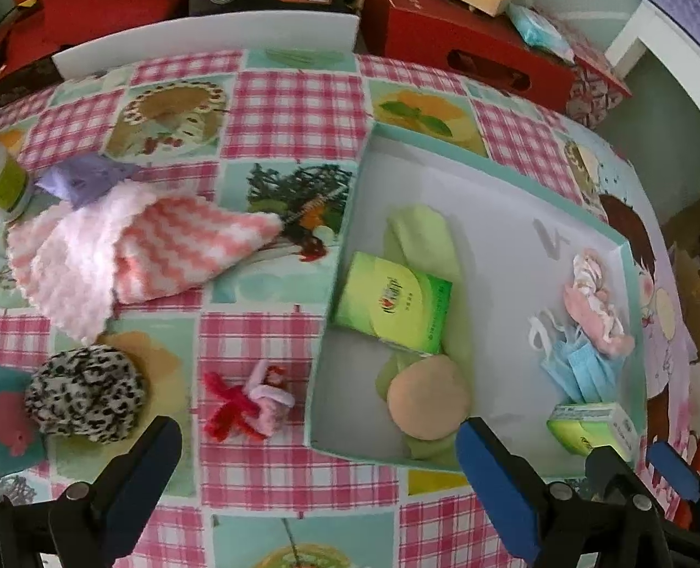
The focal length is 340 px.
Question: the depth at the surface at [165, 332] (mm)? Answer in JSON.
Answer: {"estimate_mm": 188}

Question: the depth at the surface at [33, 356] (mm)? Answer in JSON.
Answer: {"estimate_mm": 160}

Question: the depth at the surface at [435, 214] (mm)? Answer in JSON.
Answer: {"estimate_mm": 242}

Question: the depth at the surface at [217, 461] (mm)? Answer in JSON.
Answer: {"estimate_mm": 168}

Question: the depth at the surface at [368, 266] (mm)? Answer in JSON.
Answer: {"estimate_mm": 197}

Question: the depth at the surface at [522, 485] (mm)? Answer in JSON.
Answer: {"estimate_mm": 67}

